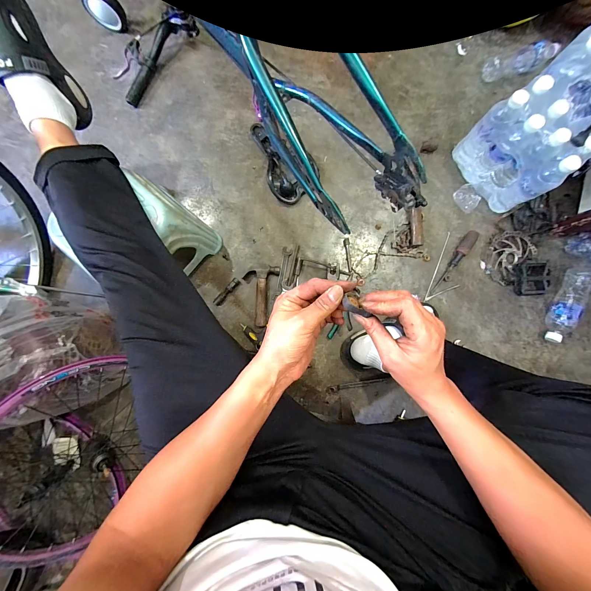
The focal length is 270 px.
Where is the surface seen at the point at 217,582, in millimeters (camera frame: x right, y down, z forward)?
(-68, 252, 234)

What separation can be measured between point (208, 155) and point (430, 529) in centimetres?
95.6

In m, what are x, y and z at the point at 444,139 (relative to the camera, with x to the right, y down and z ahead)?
(0.445, -0.466, 0.794)

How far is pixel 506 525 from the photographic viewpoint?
0.899ft

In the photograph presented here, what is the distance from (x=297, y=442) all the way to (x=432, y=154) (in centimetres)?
85.0

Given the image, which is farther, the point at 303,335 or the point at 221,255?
the point at 221,255

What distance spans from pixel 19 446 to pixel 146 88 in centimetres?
108.6

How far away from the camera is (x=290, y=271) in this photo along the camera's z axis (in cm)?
76.6

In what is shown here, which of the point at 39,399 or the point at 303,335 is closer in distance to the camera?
the point at 303,335

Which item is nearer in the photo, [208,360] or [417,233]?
[208,360]

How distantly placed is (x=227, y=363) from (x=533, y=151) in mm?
818

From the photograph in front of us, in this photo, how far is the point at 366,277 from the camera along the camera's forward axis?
0.776m

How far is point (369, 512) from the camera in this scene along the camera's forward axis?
323 mm

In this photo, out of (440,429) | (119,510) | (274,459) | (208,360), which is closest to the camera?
(119,510)

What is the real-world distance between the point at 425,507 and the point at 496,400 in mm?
183

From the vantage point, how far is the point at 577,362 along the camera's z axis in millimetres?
744

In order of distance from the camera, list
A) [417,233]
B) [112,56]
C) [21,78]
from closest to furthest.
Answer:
[21,78] → [417,233] → [112,56]

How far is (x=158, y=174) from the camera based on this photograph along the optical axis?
79.2cm

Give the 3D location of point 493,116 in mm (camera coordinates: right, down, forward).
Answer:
(472, -426, 634)

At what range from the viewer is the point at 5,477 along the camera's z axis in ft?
2.414

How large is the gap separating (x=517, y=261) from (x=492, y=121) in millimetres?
376

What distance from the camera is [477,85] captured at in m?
0.801

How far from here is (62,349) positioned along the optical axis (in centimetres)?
52.4
